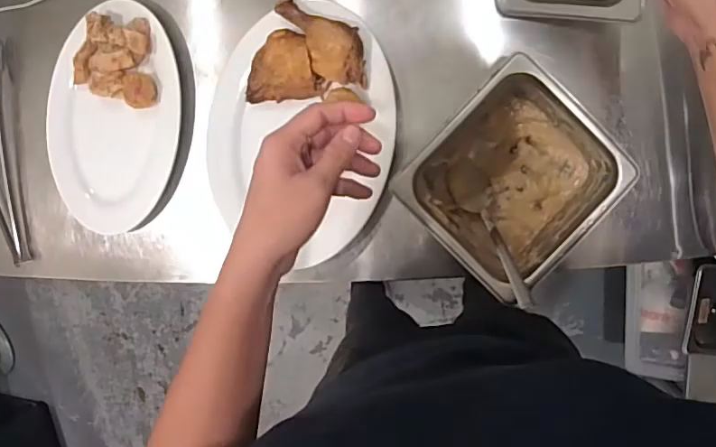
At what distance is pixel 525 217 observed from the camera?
549 millimetres

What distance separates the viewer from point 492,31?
2.878 m

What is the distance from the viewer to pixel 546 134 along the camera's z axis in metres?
0.544

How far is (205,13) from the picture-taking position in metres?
3.913

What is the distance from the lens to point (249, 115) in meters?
0.599

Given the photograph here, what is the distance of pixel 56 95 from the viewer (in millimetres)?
640

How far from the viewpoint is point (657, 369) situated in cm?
103.5

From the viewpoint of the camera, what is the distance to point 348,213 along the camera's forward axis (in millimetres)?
575

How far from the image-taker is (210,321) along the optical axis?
35.4 centimetres
